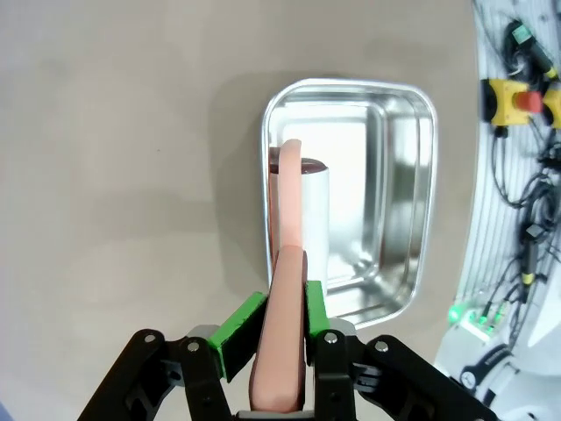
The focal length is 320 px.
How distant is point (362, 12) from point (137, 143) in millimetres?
205

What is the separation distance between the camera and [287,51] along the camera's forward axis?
0.708ft

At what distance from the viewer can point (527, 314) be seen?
699 millimetres

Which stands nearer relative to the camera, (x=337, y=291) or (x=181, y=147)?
(x=181, y=147)

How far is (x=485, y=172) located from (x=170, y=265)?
0.539m

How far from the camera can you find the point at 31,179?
191 millimetres

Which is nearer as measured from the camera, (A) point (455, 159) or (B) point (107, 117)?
(B) point (107, 117)

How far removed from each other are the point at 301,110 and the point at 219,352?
0.183 metres

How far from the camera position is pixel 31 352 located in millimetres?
227

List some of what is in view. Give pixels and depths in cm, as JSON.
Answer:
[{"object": "pink handle", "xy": [287, 228], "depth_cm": 18.4}, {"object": "stop button", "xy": [517, 97], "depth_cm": 38.9}, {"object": "pan", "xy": [399, 194], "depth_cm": 25.4}]

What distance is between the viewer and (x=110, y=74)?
188mm

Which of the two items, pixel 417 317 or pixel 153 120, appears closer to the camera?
pixel 153 120

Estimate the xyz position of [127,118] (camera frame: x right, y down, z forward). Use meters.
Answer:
(-0.107, -0.068, 0.201)

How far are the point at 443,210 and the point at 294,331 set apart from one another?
25.7 cm

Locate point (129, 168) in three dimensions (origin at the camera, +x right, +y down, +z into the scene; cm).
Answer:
(-10.8, -3.3, 21.2)

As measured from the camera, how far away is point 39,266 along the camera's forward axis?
21.0 centimetres

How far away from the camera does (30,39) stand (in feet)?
0.516

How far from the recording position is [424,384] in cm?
8.0
